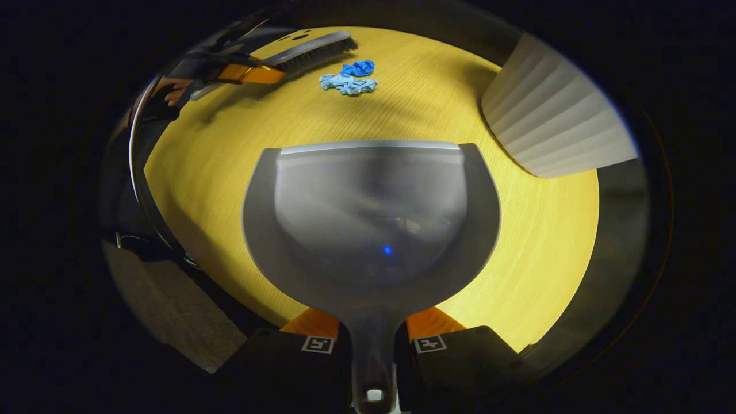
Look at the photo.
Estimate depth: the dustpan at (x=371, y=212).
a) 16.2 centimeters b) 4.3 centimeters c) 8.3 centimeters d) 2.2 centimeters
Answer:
a)
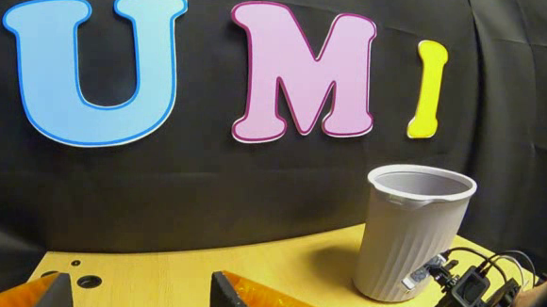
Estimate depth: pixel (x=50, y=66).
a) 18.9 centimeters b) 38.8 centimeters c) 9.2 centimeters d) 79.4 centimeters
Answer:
b)
